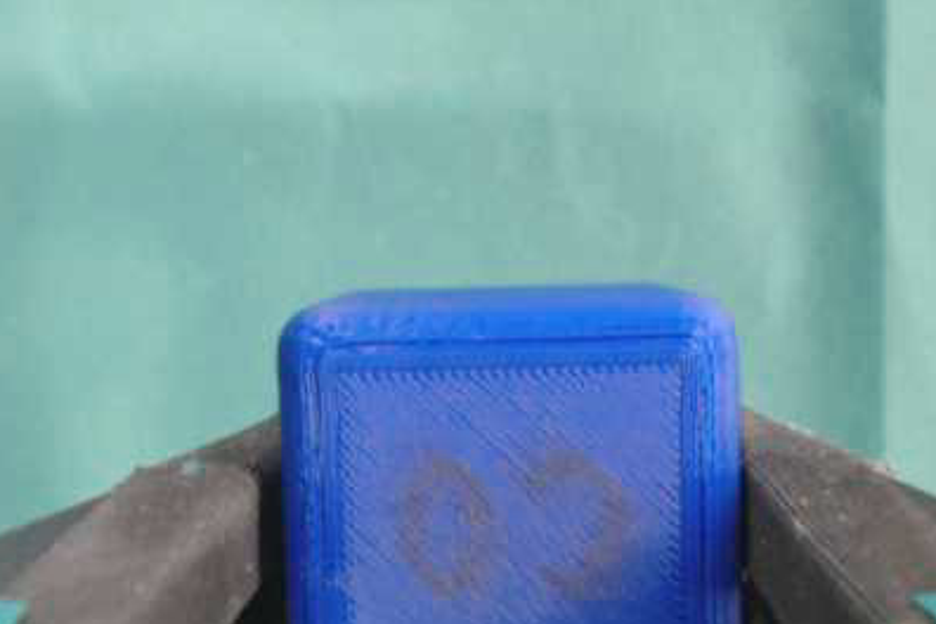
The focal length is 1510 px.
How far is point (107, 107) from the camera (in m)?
0.30
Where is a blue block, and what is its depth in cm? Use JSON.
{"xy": [509, 509], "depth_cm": 13.2}
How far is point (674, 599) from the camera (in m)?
0.13
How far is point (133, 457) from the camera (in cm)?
30.3
